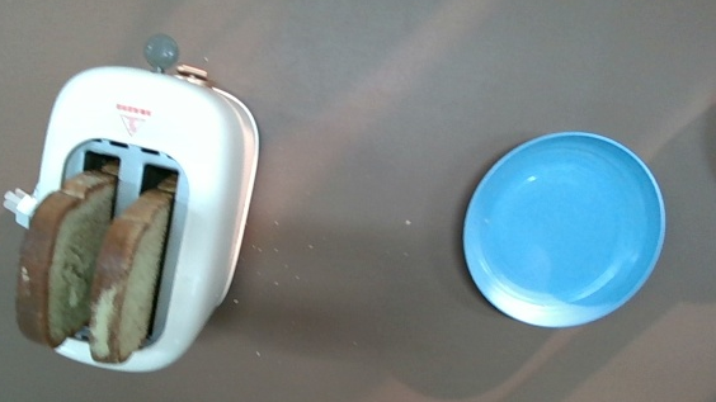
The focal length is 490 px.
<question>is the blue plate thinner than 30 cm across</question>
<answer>Yes</answer>
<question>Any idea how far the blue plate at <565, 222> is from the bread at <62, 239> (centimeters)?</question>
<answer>About 46.5 cm</answer>
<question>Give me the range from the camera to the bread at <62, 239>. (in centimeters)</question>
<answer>About 28.8 cm</answer>
